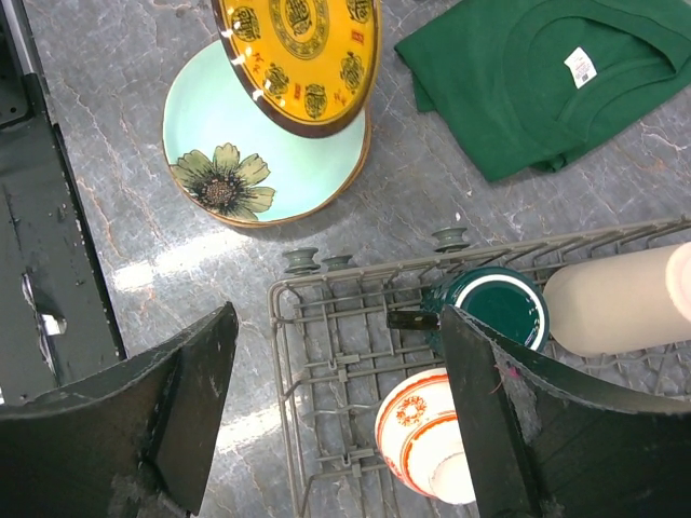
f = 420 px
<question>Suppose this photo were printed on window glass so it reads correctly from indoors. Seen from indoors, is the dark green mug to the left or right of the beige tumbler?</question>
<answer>left</answer>
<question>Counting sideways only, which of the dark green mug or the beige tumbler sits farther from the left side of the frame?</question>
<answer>the beige tumbler</answer>
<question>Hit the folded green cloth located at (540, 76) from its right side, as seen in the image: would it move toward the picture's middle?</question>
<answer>yes</answer>
